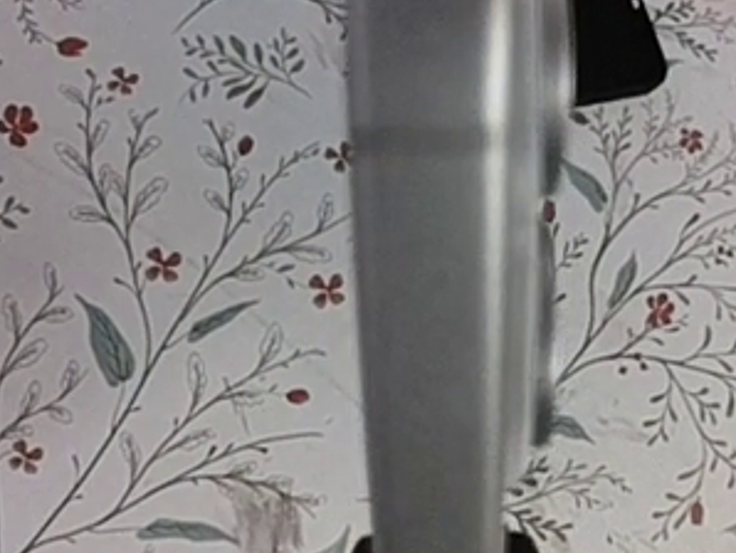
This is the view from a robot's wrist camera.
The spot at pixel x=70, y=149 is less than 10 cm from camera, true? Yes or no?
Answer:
no
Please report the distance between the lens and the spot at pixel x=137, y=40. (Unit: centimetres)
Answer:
I'd say 32.3 cm.
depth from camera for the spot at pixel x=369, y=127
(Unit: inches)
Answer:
1.7 in from the camera.
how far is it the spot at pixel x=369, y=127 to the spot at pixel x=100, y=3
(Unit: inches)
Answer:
Looks like 12.5 in.
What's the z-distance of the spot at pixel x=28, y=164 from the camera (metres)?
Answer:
Maybe 0.302 m.
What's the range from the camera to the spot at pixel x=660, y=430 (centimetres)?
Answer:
The camera is 34.1 cm from the spot at pixel x=660, y=430.
